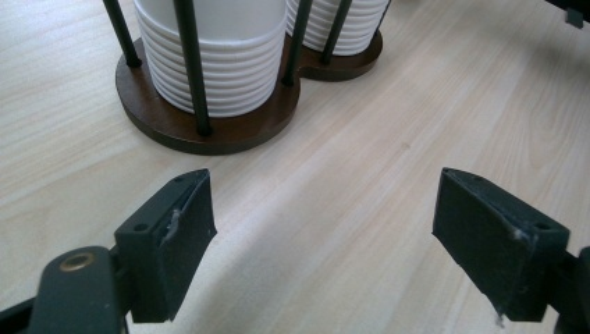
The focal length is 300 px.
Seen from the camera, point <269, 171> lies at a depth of 0.168 m.
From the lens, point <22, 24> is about 0.190 m away.
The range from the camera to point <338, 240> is 0.154 m.
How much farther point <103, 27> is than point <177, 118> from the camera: 0.044 m.
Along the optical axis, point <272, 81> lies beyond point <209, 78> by 0.028 m.
